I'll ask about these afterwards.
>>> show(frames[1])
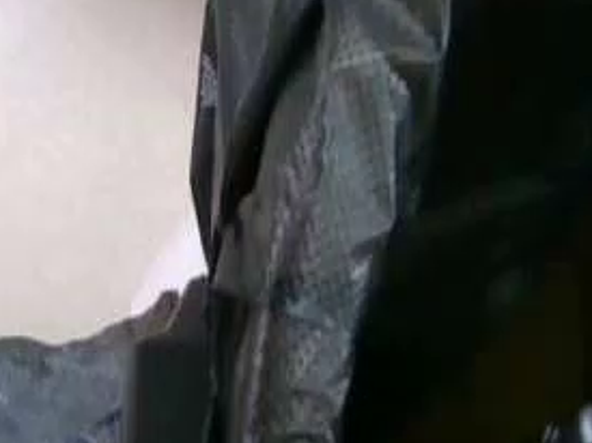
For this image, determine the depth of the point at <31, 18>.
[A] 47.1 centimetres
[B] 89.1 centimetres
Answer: [A]
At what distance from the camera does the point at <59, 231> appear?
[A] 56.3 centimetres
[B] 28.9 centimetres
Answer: [A]
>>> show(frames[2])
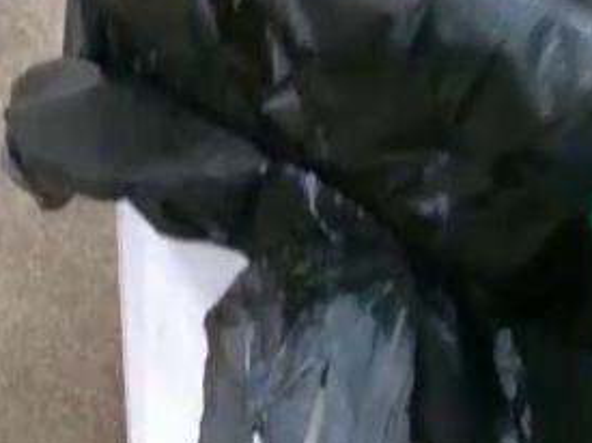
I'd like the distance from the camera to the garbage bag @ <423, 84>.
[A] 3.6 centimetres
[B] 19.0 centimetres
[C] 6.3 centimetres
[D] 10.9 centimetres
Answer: [D]
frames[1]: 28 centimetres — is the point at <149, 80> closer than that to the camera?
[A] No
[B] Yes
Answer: [A]
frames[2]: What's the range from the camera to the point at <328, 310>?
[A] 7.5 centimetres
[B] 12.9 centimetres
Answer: [B]
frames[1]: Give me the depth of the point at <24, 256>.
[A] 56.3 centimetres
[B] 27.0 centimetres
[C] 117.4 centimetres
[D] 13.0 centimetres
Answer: [A]
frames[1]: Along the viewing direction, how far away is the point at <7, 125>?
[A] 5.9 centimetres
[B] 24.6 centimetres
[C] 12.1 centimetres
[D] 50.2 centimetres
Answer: [D]
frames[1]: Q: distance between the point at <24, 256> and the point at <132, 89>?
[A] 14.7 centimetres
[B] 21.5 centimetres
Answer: [A]
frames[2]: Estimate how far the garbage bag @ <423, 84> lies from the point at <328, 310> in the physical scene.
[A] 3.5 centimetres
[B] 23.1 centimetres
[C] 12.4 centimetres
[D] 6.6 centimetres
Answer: [A]
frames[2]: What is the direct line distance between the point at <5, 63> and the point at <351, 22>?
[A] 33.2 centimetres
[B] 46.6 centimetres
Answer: [B]
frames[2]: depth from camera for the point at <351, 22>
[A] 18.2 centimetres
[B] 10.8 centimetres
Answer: [B]
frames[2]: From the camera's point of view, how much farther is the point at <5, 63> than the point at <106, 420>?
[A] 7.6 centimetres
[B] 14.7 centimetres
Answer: [B]
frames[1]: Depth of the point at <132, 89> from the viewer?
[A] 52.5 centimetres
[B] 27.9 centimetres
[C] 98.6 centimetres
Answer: [A]
